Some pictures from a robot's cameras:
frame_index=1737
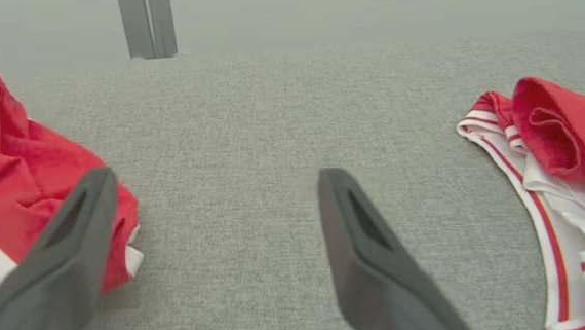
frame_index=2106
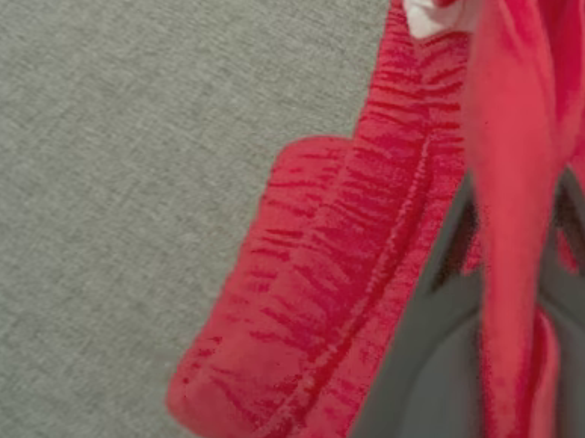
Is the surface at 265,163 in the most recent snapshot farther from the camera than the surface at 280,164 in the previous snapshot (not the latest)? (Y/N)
N
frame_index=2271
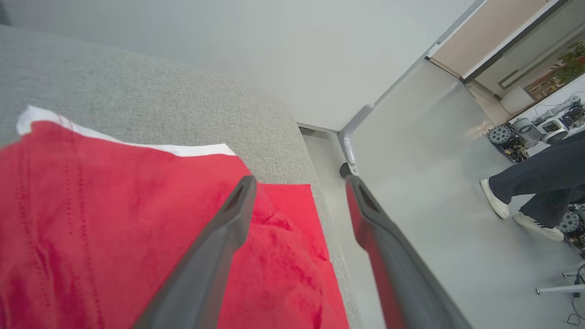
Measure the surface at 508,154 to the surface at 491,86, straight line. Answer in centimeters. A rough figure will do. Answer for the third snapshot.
128 centimetres
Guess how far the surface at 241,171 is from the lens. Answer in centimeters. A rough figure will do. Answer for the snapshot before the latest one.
18 centimetres
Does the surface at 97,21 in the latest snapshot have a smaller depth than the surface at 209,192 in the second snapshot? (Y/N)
N
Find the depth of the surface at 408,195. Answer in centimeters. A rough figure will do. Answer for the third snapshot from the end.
28 centimetres
